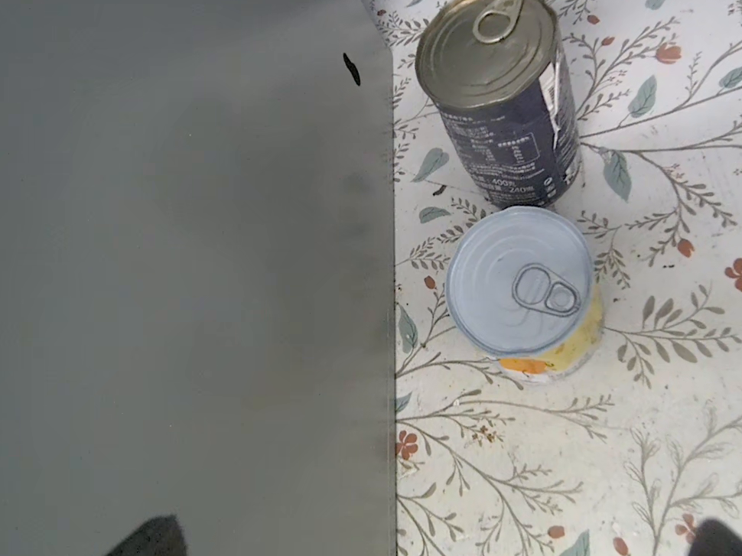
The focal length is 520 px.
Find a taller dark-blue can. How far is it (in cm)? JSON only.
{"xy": [495, 94], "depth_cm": 24.7}
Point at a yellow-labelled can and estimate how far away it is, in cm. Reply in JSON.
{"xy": [525, 297], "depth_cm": 25.2}
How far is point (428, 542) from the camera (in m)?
0.281
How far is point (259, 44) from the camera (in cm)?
24.7
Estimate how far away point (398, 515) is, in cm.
29.2
